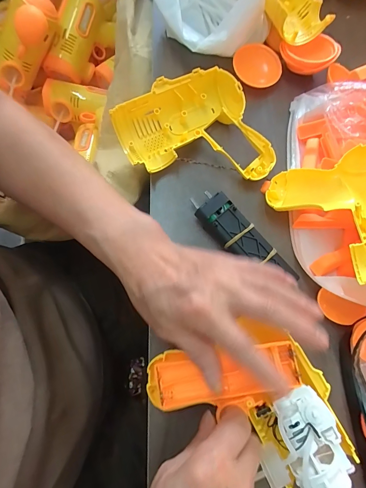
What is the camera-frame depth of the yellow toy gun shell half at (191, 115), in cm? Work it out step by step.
Edge pixels: (119, 142), (270, 143)
True size across the line of sight ≈ 15.2 cm
Size in pixels = √((270 - 119)² + (143 - 142)²) = 151 px
Focal length ≈ 280 px
Distance = focal length × true size / size in pixels = 280 × 15.2 / 151 = 28.2 cm
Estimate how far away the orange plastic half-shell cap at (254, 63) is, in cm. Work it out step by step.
Edge pixels: (232, 66), (281, 66)
True size across the line of sight ≈ 5.5 cm
Size in pixels = 281 - 232 = 49 px
Distance = focal length × true size / size in pixels = 280 × 5.5 / 49 = 31.4 cm
